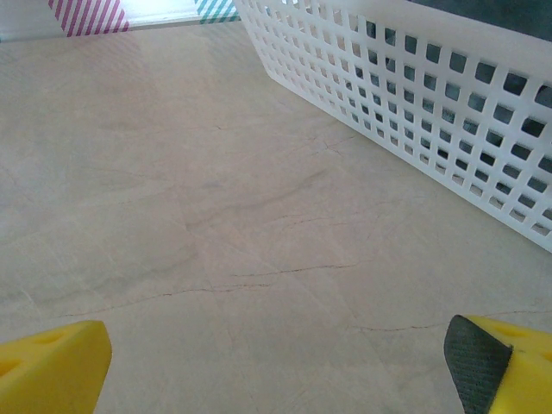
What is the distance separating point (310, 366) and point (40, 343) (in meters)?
0.107

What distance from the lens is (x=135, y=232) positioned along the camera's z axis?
0.676ft

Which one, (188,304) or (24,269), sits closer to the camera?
(188,304)

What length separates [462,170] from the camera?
17.3cm

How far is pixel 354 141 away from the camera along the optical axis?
9.26 inches

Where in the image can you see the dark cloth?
(497,14)

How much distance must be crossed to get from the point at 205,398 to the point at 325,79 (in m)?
0.190

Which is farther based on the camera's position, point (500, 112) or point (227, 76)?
point (227, 76)

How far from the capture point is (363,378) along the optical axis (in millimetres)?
142

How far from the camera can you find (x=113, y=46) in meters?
0.384

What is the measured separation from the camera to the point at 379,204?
0.198 m

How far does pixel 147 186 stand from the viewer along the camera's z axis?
231 millimetres

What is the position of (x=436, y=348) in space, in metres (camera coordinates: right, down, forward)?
(0.072, 0.061, 0.146)

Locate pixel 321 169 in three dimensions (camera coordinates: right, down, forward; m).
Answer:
(0.032, -0.025, 0.222)

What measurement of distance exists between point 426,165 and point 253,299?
12.6cm

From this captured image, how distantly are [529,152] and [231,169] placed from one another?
163 mm

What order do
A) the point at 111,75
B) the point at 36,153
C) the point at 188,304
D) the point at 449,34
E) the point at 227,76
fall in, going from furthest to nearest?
the point at 111,75 → the point at 227,76 → the point at 36,153 → the point at 188,304 → the point at 449,34

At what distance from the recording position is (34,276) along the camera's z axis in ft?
0.637
